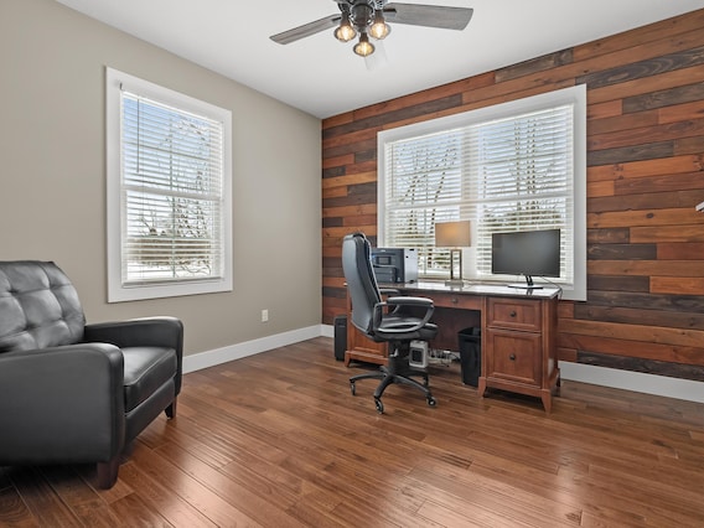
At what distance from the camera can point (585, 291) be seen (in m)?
3.07

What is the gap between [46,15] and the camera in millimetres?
2551

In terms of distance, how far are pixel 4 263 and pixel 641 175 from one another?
413cm

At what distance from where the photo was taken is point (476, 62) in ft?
11.1

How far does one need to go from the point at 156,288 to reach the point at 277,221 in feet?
4.93

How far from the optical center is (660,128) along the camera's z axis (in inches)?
109

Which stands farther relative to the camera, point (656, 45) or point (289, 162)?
point (289, 162)

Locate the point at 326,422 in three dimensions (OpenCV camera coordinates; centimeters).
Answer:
(-16, 98, 239)

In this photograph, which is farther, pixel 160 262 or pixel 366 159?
pixel 366 159

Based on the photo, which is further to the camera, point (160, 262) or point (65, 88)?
point (160, 262)

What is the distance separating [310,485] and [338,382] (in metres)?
1.39

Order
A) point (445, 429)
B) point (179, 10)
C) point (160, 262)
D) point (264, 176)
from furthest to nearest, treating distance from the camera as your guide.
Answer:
point (264, 176)
point (160, 262)
point (179, 10)
point (445, 429)

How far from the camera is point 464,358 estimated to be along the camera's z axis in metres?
3.04

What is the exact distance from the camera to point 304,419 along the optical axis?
2.42 metres

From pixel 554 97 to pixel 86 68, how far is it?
360cm

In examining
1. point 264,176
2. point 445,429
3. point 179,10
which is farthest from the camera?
point 264,176

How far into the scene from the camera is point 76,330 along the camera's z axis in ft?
7.35

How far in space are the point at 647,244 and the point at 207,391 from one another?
3.46 m

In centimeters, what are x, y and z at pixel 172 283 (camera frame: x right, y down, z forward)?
(-152, 16, 327)

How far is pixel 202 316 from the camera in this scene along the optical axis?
351cm

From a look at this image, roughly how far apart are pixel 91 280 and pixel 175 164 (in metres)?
1.16

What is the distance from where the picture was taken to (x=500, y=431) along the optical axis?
2.25 metres

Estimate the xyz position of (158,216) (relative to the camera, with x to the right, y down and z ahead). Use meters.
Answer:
(-1.60, -0.39, 3.18)
